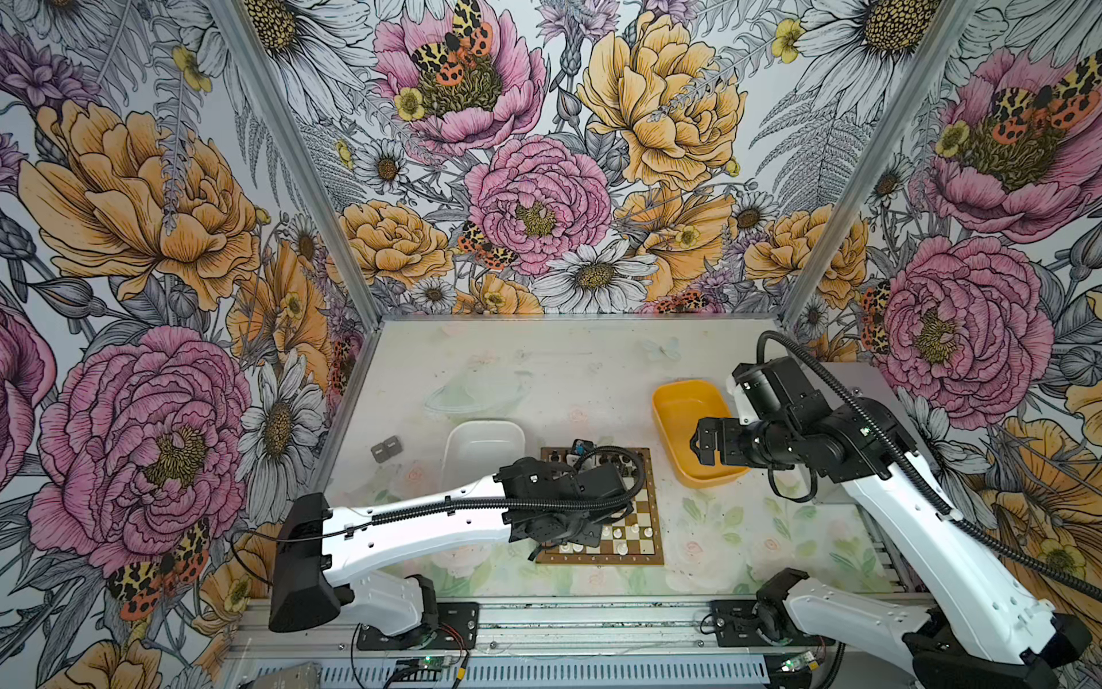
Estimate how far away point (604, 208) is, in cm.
103.8
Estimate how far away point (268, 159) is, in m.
0.85
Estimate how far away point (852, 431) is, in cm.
42.9
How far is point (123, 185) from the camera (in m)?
0.56
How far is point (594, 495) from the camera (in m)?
0.52
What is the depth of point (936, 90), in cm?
80.0
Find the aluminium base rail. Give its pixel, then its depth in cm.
(509, 627), 76.6 cm
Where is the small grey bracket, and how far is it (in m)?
(392, 446), 0.960 m
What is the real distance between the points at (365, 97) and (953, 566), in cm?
111.3
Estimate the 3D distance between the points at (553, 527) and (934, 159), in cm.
94.3
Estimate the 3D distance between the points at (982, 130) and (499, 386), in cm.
103.1
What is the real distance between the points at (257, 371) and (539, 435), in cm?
57.2
